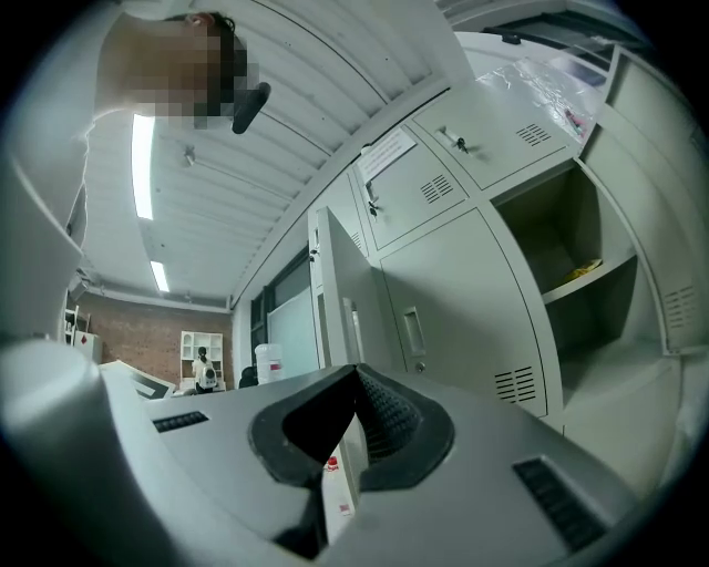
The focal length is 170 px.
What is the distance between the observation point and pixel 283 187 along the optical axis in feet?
5.41

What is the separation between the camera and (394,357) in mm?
361

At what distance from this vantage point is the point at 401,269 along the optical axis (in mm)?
389

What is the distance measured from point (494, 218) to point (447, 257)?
0.12 metres

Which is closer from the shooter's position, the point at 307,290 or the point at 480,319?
the point at 480,319

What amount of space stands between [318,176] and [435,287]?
5.763 ft

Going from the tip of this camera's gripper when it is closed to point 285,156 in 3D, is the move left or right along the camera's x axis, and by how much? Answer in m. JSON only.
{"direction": "left", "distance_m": 0.665}

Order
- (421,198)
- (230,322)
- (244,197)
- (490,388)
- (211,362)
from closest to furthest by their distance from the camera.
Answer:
1. (490,388)
2. (421,198)
3. (244,197)
4. (211,362)
5. (230,322)

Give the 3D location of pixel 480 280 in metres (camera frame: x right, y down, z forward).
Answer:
(0.232, -0.002, 0.267)

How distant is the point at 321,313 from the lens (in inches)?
23.11

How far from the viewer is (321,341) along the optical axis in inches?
21.49

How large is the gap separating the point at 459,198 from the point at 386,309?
1.010 feet

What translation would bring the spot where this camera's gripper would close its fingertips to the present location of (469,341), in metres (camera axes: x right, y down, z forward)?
(0.217, 0.057, 0.157)

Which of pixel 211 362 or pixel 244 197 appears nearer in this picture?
pixel 244 197

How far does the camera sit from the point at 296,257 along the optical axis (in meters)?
2.46

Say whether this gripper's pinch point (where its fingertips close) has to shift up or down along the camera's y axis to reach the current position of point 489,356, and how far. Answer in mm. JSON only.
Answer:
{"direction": "down", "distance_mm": 77}

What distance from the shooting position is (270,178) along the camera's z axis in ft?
4.93

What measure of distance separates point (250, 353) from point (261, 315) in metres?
1.03

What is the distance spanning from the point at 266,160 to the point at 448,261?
6.031 feet

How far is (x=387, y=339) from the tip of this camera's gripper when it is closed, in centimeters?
30.1

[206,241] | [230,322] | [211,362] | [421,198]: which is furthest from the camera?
[230,322]

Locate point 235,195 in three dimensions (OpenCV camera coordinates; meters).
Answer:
(-1.348, -0.982, 1.535)

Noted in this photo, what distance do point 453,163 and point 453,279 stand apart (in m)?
0.29

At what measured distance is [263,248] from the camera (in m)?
2.40

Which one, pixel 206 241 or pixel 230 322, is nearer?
pixel 206 241

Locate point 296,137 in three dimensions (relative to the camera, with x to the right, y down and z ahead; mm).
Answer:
(-527, -1307, 1192)

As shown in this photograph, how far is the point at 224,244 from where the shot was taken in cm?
215.5
